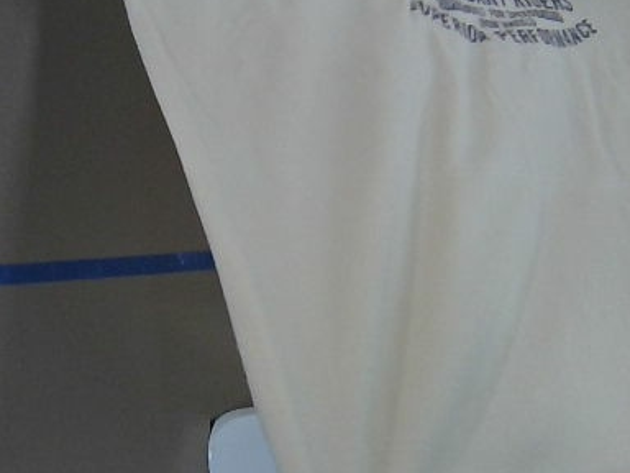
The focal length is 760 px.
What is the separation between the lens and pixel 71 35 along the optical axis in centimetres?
35.9

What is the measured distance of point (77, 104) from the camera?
1.187 feet

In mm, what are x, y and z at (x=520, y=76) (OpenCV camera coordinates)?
(105, -82, 396)

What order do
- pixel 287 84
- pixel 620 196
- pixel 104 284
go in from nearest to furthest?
1. pixel 287 84
2. pixel 104 284
3. pixel 620 196

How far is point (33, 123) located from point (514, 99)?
0.235 meters

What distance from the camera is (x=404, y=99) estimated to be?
1.145 feet

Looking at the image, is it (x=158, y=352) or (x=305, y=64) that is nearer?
(x=305, y=64)

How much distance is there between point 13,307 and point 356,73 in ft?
0.622

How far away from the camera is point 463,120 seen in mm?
365

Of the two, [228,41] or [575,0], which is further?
[575,0]

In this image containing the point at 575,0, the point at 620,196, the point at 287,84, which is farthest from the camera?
the point at 575,0

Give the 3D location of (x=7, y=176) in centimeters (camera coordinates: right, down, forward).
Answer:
(-14.6, -2.8, 35.5)

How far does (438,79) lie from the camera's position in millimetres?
370

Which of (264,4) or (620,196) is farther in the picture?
(620,196)

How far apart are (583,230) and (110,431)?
9.59 inches

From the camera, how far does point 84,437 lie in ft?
1.158

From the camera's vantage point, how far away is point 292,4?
1.143 feet

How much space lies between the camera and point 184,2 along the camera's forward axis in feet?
1.106

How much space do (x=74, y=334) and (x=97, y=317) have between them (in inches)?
0.53

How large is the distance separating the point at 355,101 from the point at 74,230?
0.147 metres

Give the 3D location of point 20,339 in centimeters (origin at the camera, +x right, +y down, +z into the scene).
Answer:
(-13.5, 4.7, 34.4)

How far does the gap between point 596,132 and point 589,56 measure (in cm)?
4.8

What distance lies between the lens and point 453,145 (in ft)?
1.158
